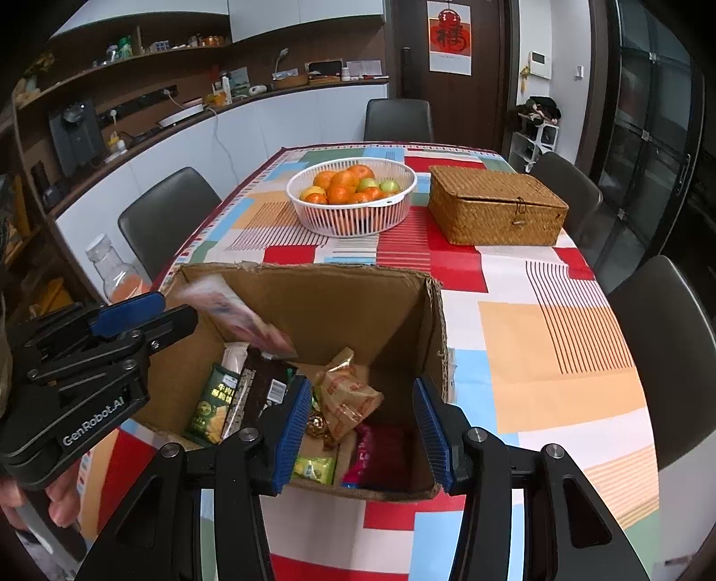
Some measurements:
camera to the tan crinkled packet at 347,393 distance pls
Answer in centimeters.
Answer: 23.4 cm, roughly.
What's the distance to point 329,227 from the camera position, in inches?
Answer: Roughly 18.4 in from the viewpoint.
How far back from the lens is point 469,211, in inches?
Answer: I'd say 15.8 in.
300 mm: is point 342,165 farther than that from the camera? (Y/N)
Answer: Y.
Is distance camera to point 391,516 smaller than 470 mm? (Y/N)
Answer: Y.
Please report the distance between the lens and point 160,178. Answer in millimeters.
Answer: Looks like 843 mm.
